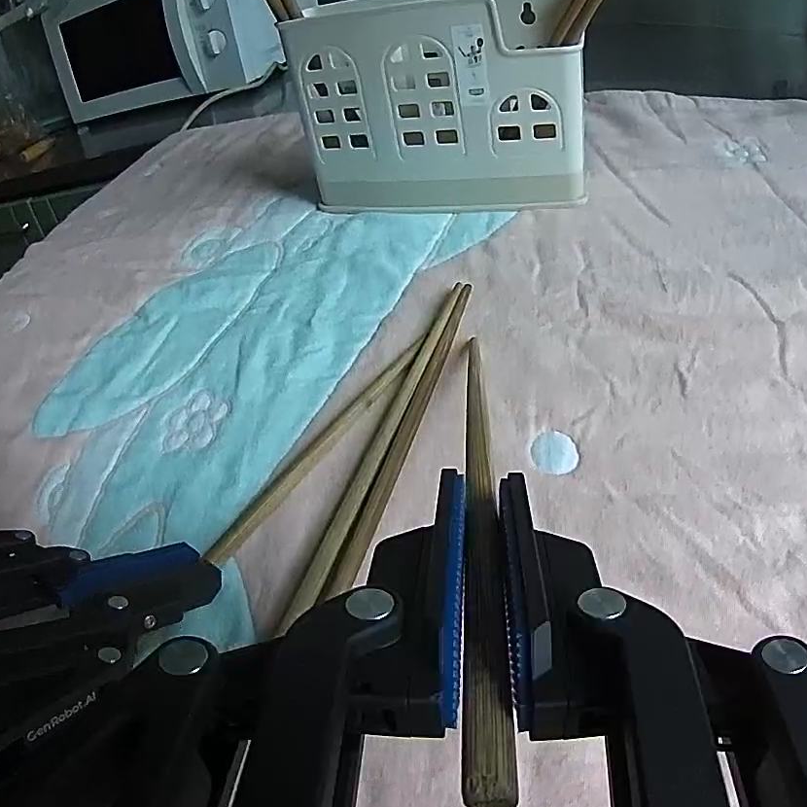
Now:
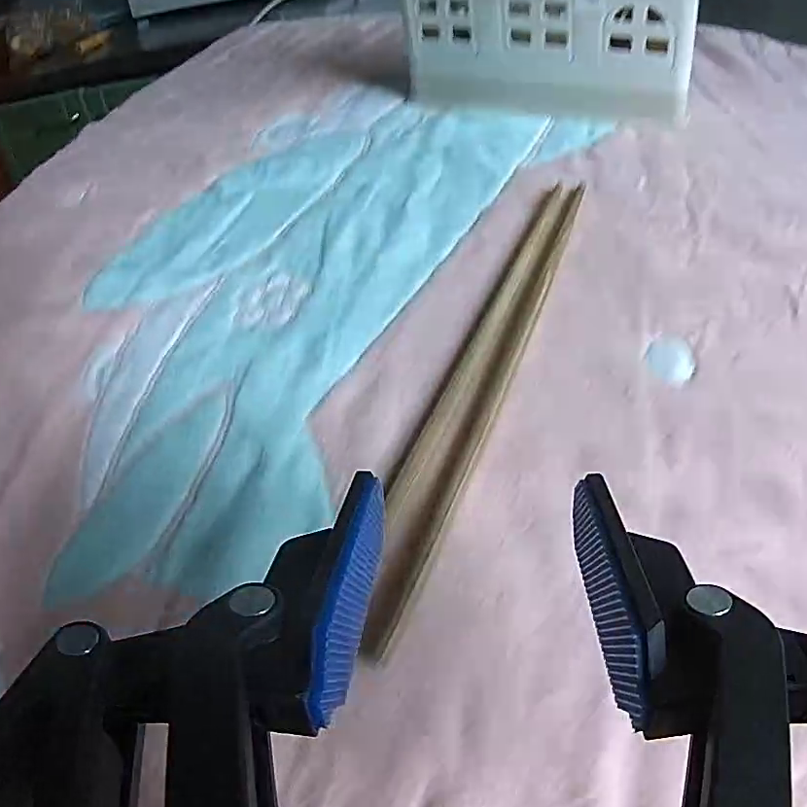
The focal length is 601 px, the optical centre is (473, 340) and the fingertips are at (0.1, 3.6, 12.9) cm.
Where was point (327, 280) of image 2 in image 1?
[242, 400]
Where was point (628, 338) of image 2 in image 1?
[515, 435]
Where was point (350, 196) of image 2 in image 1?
[263, 314]
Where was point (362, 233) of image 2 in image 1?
[273, 352]
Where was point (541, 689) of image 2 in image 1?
[434, 768]
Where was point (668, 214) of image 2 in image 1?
[559, 300]
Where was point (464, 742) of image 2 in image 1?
out of view
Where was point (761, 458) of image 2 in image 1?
[643, 539]
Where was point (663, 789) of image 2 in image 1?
out of view
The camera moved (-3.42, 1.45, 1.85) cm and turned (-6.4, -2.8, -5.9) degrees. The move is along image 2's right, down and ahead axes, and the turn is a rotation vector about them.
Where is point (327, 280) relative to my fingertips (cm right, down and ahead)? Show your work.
Match in image 1: (242, 400)
Lens distortion: too large to triangulate
Depth by eye ≈ 26.6 cm
Right of the camera = (x - centre x) · depth / focal length = (327 - 473) · 26.6 / 601 = -6.5 cm
Down from the camera = (y - centre y) · depth / focal length = (280 - 340) · 26.6 / 601 = -2.7 cm
Offset = (right, down, depth) - fingertips = (-6.5, -2.7, 26.6) - (0.1, 3.6, 12.9) = (-6.6, -6.3, 13.7) cm
Between the fingers? no
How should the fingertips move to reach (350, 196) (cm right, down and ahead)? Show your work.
Match in image 1: (263, 314)
Lens distortion: too large to triangulate
Depth by eye ≈ 31.5 cm
Right of the camera ≈ -6.7 cm
Down from the camera ≈ -7.8 cm
Offset = (right, down, depth) - fingertips = (-6.7, -7.8, 31.5) - (0.1, 3.6, 12.9) = (-6.8, -11.4, 18.6) cm
Between the fingers? no
